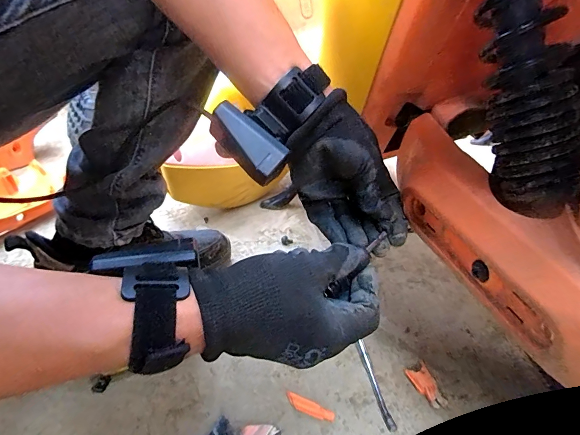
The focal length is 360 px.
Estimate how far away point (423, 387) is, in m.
0.370
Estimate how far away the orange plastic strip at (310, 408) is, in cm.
35.5
